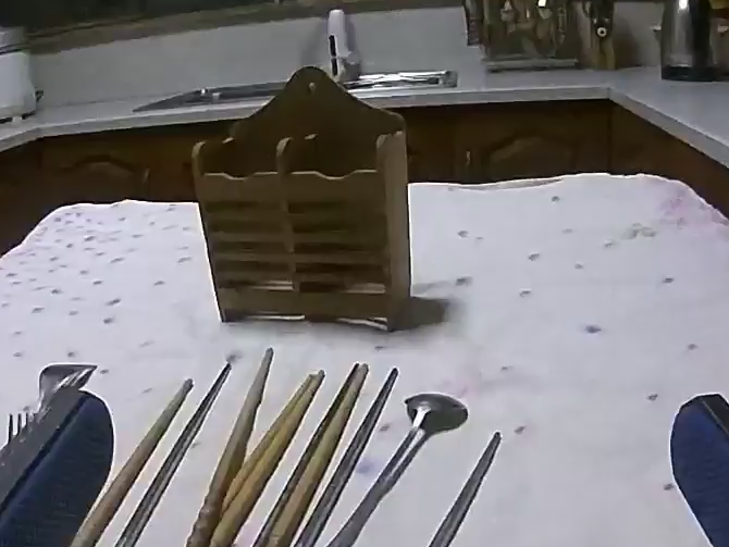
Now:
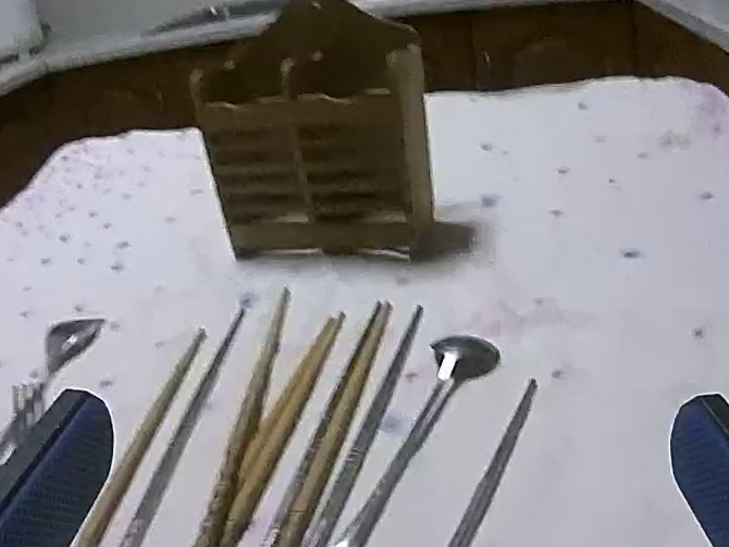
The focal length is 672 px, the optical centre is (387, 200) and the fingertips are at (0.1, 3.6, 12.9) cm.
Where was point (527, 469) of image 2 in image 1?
[489, 508]
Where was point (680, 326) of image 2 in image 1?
[636, 391]
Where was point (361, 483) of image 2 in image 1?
[336, 515]
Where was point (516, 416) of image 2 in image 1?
[480, 463]
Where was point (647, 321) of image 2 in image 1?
[605, 386]
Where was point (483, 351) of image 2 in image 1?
[452, 408]
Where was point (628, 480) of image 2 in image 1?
[580, 517]
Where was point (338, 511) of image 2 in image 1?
[315, 537]
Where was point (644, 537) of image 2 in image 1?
out of view
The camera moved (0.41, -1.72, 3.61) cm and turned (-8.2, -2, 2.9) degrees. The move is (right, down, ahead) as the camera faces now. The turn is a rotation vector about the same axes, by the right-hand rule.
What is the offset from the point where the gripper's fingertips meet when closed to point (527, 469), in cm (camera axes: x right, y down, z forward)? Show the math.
Match in image 1: (489, 508)
Lens distortion: too large to triangulate
Estimated depth ≈ 26.8 cm
Right of the camera ≈ 6.0 cm
Down from the camera ≈ 11.5 cm
Offset = (right, down, depth) - fingertips = (6.0, 11.5, 26.8) - (0.1, 3.6, 12.9) = (5.9, 7.9, 13.9) cm
Between the fingers? no
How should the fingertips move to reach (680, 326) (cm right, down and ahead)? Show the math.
Match in image 1: (636, 391)
Lens distortion: too large to triangulate
Estimated depth ≈ 33.9 cm
Right of the camera ≈ 16.1 cm
Down from the camera ≈ 6.9 cm
Offset = (right, down, depth) - fingertips = (16.1, 6.9, 33.9) - (0.1, 3.6, 12.9) = (16.0, 3.3, 21.0) cm
Between the fingers? no
